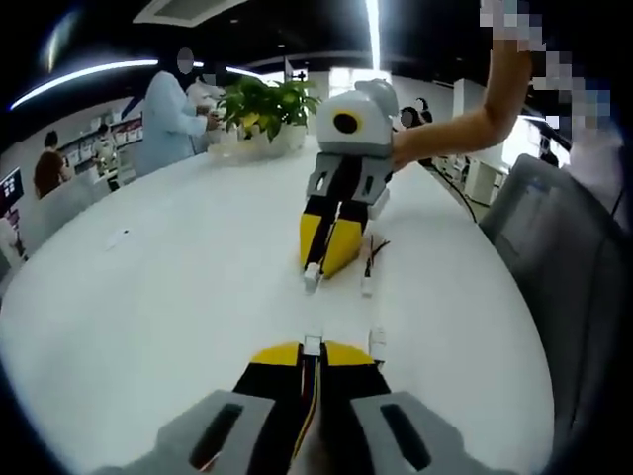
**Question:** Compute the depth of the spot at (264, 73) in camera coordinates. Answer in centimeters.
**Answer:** About 404.5cm.

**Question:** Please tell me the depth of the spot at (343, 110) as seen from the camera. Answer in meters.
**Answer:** 0.157m from the camera.

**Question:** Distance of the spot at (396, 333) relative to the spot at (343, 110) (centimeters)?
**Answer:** Somewhere around 18.7cm.

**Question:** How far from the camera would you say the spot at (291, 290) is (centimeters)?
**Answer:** It's about 16.9cm away.

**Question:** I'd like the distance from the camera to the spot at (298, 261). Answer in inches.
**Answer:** Around 7.9in.

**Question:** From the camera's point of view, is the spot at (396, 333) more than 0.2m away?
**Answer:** No.

